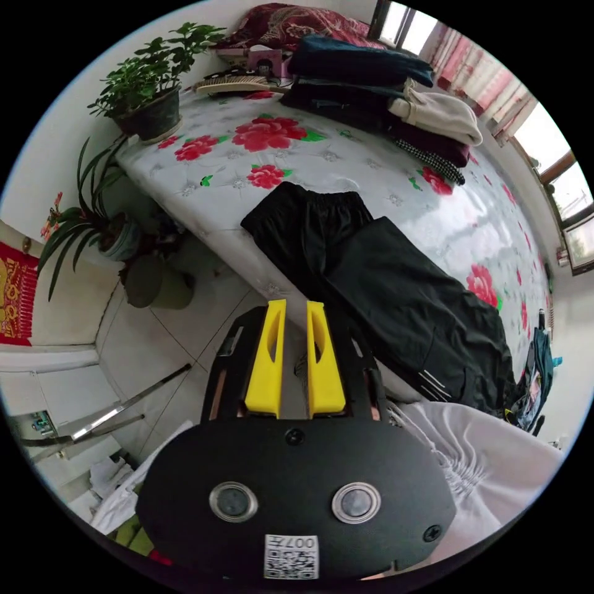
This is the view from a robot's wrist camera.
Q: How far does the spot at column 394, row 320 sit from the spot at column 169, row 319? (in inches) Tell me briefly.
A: Roughly 53.9 inches.
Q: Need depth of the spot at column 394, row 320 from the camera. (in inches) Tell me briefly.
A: Roughly 11.4 inches.
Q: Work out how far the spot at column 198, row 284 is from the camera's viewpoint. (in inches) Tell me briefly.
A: Estimated at 44.1 inches.
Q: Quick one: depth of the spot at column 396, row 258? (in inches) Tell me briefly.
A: 12.1 inches.
